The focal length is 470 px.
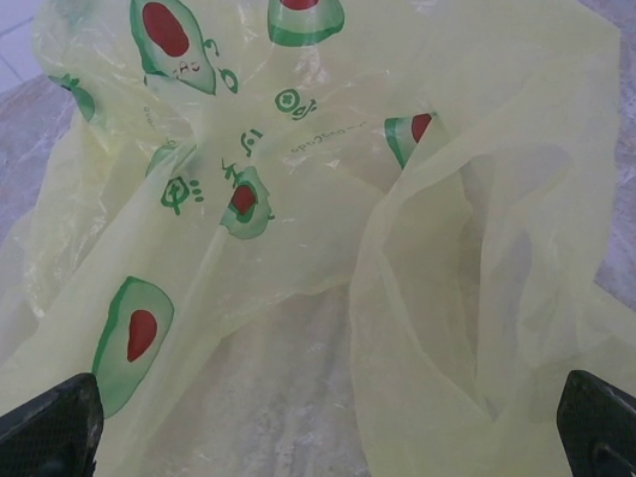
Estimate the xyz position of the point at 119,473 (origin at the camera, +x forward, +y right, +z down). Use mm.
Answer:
(207, -87, 103)

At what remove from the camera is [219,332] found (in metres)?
0.23

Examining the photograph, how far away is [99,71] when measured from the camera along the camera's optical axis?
0.24 meters

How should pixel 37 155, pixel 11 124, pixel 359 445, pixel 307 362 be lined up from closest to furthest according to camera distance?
pixel 359 445 < pixel 307 362 < pixel 37 155 < pixel 11 124

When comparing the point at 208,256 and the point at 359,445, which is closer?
the point at 359,445

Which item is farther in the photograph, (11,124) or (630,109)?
(11,124)

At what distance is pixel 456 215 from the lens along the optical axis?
0.22 metres

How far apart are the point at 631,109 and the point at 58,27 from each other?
0.29m

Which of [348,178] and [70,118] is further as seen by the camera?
[70,118]

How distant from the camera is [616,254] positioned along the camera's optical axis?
0.642 ft

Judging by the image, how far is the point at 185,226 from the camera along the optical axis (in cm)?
21.9

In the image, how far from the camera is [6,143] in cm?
40.3

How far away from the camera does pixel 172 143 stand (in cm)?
24.2

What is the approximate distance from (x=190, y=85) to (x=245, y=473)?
0.600 feet

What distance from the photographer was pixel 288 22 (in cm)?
24.8

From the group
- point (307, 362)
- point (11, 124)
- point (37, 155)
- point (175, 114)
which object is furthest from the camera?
point (11, 124)

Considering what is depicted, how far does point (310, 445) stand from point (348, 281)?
7.4 cm

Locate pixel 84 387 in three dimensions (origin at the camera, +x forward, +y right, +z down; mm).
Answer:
(88, -44, 28)

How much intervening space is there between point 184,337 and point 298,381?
2.23 inches

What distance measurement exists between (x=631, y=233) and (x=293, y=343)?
15.6 centimetres

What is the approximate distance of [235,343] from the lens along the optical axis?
23.0 cm

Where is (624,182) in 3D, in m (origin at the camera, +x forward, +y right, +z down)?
(0.211, 0.140, -0.026)

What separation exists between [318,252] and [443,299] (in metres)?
0.07
